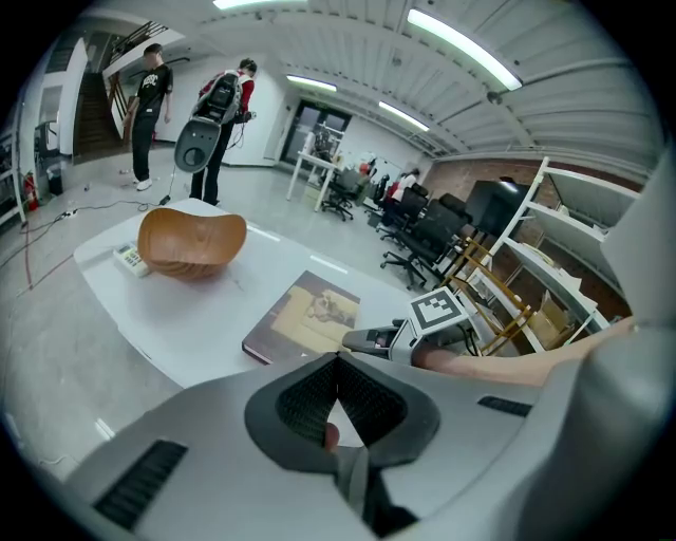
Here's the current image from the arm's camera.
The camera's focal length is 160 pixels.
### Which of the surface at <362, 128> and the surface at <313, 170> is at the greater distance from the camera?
surface at <362, 128>

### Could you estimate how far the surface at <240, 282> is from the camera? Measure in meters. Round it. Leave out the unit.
0.3

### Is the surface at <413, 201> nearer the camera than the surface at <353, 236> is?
no

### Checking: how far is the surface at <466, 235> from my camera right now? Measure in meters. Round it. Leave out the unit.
2.2

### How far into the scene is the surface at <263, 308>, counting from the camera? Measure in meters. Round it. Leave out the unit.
0.3

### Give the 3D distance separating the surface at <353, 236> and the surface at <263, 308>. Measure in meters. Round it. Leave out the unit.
2.1

